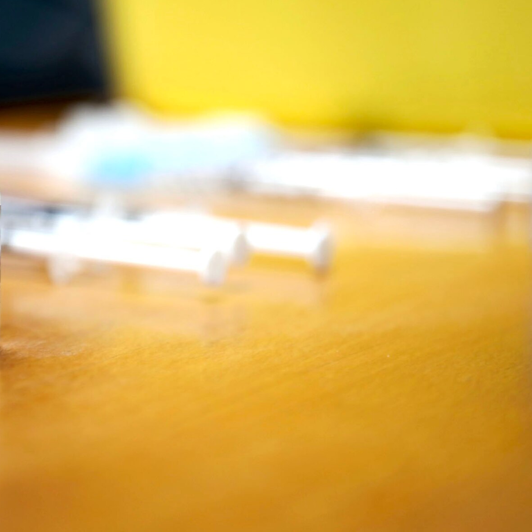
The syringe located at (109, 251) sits 16 in from the camera.
